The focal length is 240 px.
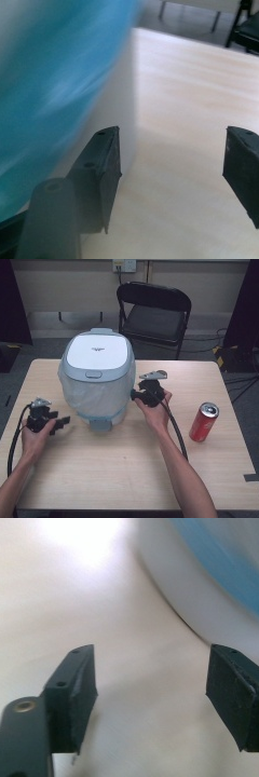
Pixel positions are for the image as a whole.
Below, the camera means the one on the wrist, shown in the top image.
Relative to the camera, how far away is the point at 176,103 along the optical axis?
0.787 ft

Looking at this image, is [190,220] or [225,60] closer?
[190,220]

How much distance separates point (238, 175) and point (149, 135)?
131 millimetres

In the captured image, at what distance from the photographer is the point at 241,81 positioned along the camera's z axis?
256 mm

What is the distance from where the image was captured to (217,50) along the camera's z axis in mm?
300

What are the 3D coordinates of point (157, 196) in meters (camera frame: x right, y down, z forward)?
(0.021, 0.051, 0.176)

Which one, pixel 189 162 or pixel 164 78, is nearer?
pixel 189 162

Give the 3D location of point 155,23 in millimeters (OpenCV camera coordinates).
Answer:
(203, -807, 1763)

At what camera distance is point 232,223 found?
6.22 inches

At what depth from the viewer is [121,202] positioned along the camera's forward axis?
0.176 m

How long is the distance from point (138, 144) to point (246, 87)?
0.140m

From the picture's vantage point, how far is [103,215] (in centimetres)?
7.6

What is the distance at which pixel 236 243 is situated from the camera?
15.0 centimetres

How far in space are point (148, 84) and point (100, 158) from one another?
0.197m

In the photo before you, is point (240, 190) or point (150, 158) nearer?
point (240, 190)

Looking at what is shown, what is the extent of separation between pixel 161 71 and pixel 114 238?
0.189 m

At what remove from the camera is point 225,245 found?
150 millimetres

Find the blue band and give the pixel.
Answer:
(6, 81)
